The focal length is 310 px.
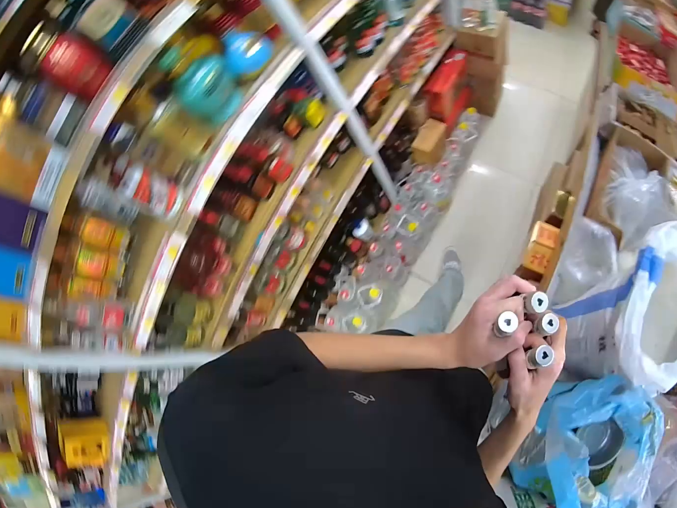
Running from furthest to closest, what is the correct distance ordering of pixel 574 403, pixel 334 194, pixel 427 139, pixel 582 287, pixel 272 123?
pixel 427 139 → pixel 334 194 → pixel 272 123 → pixel 582 287 → pixel 574 403

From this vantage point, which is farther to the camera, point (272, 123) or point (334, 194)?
point (334, 194)

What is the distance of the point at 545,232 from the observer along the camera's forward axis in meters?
0.982

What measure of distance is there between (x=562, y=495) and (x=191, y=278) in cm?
102.7

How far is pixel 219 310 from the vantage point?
35.05 inches

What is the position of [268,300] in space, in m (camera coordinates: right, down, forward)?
(-0.262, 0.172, 1.117)

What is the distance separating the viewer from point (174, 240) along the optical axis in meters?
0.626

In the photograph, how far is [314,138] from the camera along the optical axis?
915mm

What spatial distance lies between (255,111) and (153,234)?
37.4cm

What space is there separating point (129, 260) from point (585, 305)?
3.767 ft

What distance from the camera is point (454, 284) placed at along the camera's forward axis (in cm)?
132.1

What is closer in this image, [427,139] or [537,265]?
[537,265]

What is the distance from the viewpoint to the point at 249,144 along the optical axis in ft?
2.708

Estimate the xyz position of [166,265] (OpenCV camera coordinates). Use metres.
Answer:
(-0.399, 0.022, 0.626)

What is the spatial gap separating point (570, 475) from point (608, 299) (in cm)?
37.2

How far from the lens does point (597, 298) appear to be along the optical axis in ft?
1.618

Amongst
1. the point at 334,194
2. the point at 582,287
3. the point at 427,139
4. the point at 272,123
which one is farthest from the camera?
the point at 427,139

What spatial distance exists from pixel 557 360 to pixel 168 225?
2.509 ft

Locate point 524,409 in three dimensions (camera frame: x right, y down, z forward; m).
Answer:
(0.248, 0.211, 0.317)

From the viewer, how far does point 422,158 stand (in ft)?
4.925

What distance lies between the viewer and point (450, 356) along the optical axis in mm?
379

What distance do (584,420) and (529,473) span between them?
222 mm

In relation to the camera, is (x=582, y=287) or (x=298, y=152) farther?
(x=298, y=152)
